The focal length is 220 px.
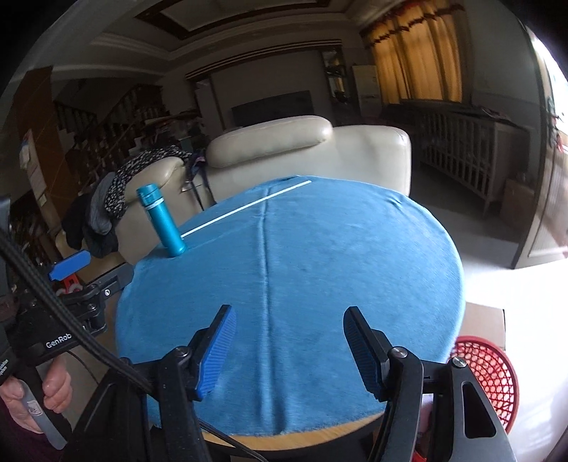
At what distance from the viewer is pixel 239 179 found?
86.3 centimetres

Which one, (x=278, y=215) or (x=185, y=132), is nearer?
(x=278, y=215)

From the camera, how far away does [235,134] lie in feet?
2.542

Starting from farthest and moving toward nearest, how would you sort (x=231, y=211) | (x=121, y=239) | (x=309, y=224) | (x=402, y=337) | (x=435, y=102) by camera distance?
(x=435, y=102) → (x=121, y=239) → (x=231, y=211) → (x=309, y=224) → (x=402, y=337)

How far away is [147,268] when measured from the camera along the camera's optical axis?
21.92 inches

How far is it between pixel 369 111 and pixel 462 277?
14.882 ft

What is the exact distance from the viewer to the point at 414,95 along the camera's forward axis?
2.335 metres

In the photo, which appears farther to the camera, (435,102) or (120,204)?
(435,102)

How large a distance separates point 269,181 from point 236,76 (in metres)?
4.362

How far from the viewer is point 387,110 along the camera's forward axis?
3220mm

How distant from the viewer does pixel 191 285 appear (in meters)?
0.457

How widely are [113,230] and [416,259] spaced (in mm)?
1374

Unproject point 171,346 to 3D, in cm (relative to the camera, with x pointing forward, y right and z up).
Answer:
(32.6, -21.0, -17.4)

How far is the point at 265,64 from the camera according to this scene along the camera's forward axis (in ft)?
10.875

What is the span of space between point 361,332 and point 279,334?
0.250 metres

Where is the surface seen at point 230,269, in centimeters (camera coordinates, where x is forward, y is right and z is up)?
(47.5, -12.6, -4.4)

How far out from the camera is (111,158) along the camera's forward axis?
7.045ft

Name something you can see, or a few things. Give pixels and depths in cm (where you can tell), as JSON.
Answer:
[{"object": "teal bottle", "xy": [161, 224], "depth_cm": 52.5}, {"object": "sofa", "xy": [373, 156], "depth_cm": 78.6}, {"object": "round table", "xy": [320, 439]}, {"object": "red basket", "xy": [493, 377]}]
